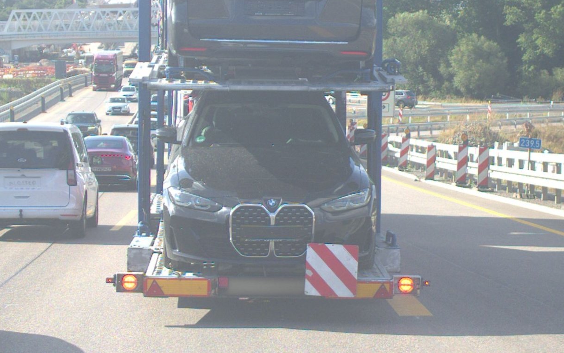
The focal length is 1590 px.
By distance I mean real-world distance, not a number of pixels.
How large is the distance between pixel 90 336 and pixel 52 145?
1173 cm

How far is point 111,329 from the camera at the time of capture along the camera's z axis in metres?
13.1

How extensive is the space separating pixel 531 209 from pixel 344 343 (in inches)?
855

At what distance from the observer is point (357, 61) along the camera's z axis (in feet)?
44.2

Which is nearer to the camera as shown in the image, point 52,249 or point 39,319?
point 39,319

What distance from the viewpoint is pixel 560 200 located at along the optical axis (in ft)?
121

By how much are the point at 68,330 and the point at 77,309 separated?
1591mm

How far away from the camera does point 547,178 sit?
3695 centimetres

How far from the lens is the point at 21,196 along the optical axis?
941 inches

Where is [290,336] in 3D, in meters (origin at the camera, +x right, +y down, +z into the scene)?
(0.07, 1.26, 12.62)

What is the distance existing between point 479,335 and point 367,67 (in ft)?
8.86

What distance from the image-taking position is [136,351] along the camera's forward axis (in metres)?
11.8

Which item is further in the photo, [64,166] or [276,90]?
[64,166]

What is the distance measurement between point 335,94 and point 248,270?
6.48 ft

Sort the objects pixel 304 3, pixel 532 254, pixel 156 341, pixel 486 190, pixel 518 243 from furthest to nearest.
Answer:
pixel 486 190 → pixel 518 243 → pixel 532 254 → pixel 304 3 → pixel 156 341

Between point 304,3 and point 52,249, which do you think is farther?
point 52,249

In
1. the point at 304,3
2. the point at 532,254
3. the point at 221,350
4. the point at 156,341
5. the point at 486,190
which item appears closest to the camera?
the point at 221,350

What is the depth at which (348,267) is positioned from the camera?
12.9 metres

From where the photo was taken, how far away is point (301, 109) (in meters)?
14.9

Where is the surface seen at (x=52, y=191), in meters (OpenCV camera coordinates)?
(-3.45, 0.23, 23.93)

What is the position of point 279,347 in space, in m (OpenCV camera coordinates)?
(-0.02, 1.31, 12.33)

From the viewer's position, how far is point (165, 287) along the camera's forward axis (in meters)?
13.0

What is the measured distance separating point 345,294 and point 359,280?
0.18m
